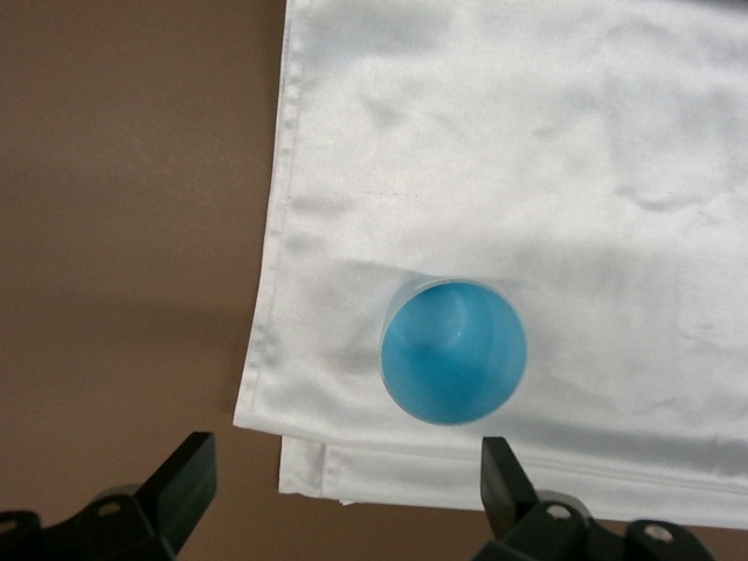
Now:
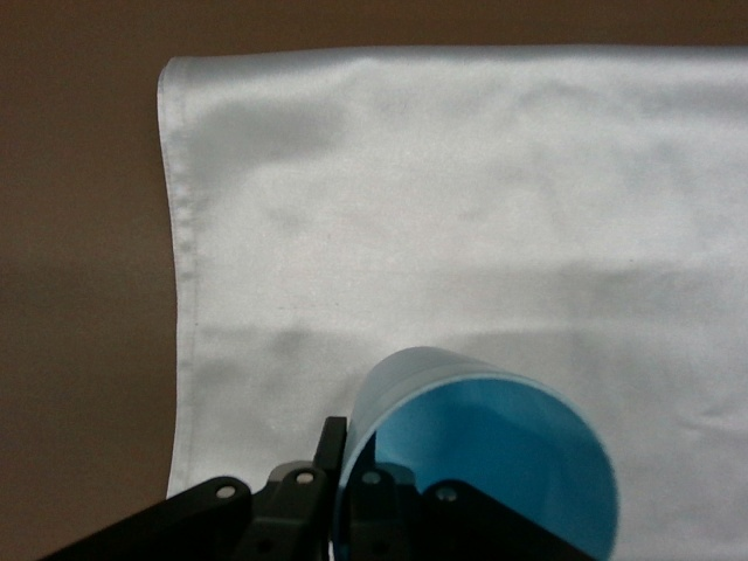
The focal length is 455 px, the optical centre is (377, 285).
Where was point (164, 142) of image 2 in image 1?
[289, 17]
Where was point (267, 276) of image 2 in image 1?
[358, 162]
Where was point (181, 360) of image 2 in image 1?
[270, 229]
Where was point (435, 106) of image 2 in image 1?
[532, 26]
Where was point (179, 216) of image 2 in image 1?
[288, 94]
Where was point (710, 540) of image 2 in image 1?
[680, 423]
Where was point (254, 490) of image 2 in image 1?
[323, 348]
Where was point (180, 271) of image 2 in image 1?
[280, 146]
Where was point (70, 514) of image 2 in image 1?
[158, 352]
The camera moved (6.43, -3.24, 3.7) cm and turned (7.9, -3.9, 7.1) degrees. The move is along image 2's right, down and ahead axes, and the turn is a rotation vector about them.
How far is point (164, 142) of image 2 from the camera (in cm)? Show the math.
Match in image 1: (289, 17)
Lens distortion: small
Corrected for the turn = (289, 17) rotated by (-7.9, 3.9, -7.1) degrees = (299, 108)
Parallax in x = 299 - 164 = 135 px
Pixels from centre = 299 - 377 = -78 px
Depth = (focal length · move right - pixels from centre · move ahead) / parallax = (455 · 6.43 - (-78) · 3.7) / 135 = (2925.65 - (-288.6)) / 135 = 3214.25 / 135 = 23.8 cm
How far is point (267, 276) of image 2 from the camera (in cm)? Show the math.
Match in image 1: (358, 162)
Lens distortion: small
Corrected for the turn = (358, 162) rotated by (-7.9, 3.9, -7.1) degrees = (378, 229)
Parallax in x = 378 - 267 = 111 px
Pixels from centre = 378 - 377 = 1 px
Depth = (focal length · move right - pixels from centre · move ahead) / parallax = (455 · 6.43 - 1 · 3.7) / 111 = (2925.65 - 3.7) / 111 = 2921.95 / 111 = 26.3 cm
